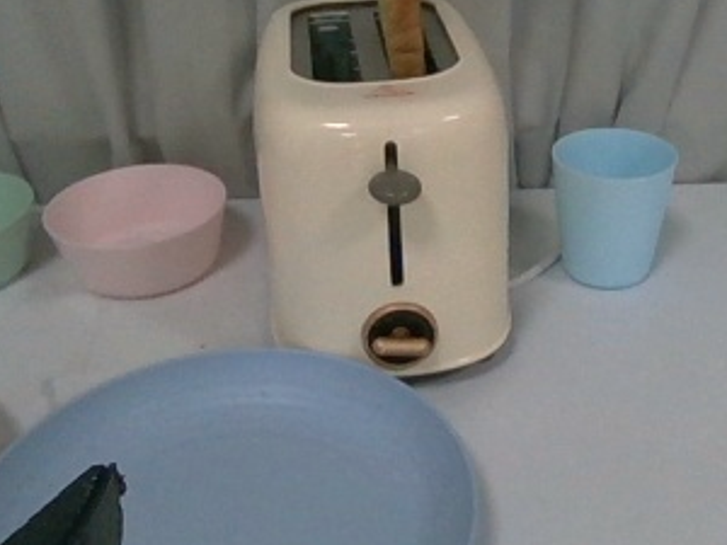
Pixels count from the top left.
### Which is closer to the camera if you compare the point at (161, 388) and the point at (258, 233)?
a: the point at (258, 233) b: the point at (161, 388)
b: the point at (161, 388)

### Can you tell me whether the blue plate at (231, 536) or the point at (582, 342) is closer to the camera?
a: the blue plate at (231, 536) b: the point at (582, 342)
a: the blue plate at (231, 536)

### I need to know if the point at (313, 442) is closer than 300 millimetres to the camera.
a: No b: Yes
a: No

